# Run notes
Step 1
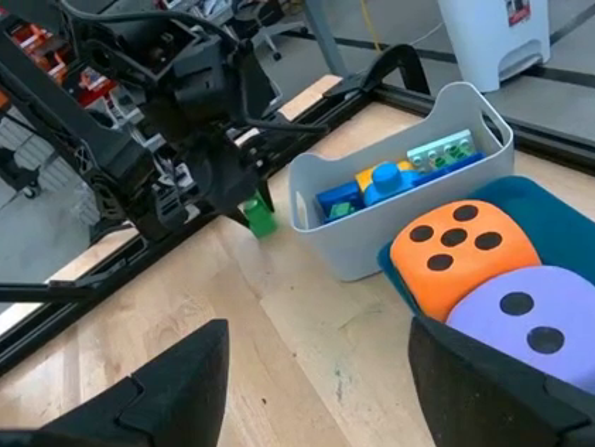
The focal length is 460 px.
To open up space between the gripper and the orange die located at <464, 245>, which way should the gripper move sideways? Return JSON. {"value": "left"}
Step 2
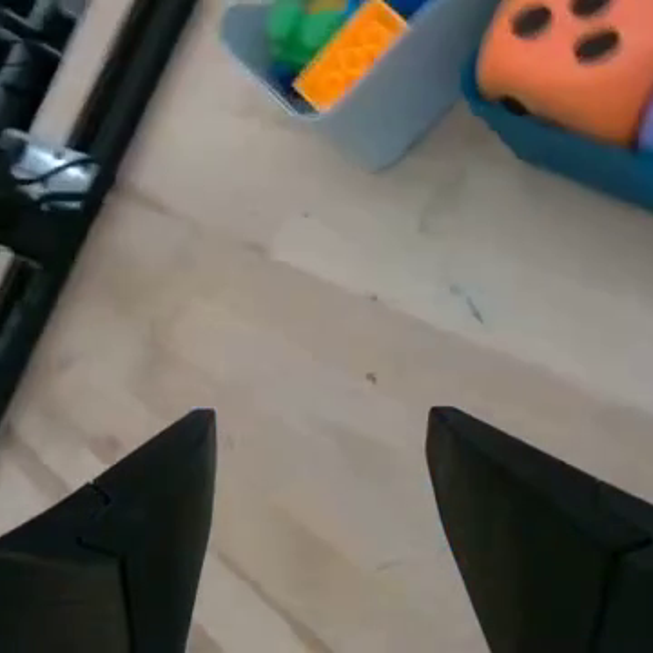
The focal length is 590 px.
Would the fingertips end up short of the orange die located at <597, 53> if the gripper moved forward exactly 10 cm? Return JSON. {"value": true}
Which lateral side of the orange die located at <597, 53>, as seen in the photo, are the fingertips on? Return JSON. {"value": "left"}
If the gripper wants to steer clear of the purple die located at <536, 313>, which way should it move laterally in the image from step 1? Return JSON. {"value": "left"}
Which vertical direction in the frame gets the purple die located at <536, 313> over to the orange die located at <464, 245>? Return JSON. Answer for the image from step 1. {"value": "up"}
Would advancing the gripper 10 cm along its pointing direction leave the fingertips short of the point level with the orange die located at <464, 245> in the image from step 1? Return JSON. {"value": true}
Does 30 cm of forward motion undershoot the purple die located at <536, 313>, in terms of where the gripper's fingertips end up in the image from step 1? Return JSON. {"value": false}
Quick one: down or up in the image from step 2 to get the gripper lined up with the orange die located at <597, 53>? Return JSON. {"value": "up"}
